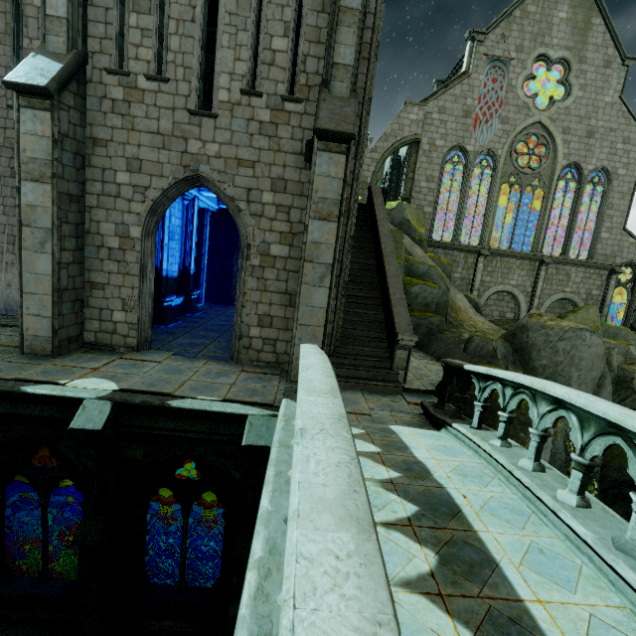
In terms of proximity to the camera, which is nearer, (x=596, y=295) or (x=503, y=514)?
(x=503, y=514)

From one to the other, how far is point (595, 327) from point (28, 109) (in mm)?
31250

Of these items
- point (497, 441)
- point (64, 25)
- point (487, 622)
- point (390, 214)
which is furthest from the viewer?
point (390, 214)

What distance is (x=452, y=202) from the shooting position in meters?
46.9

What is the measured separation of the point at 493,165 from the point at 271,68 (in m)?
21.7

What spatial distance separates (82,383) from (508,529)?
7843 millimetres

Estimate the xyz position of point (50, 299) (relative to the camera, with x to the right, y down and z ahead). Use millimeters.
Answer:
(-6487, -445, 7703)

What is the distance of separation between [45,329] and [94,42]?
23.5 ft

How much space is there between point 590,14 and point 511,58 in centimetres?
610

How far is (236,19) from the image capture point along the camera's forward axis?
7.83 m

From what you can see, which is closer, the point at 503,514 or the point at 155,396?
the point at 503,514

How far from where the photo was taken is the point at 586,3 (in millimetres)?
21953

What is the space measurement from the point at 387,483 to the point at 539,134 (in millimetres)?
29062

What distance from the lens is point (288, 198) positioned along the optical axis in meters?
8.52

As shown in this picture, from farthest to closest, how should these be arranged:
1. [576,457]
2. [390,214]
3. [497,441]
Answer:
[390,214] → [497,441] → [576,457]

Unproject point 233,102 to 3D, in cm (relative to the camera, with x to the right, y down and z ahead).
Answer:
(-217, -550, 812)

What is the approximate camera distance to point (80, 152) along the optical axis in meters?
8.01

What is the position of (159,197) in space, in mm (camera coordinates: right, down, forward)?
(-4194, -3195, 8414)

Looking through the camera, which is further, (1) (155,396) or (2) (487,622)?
(1) (155,396)

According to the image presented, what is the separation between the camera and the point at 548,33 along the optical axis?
22156 millimetres

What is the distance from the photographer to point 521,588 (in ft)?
9.04

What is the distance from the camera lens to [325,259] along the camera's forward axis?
778 cm

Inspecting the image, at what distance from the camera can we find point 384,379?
8.66m
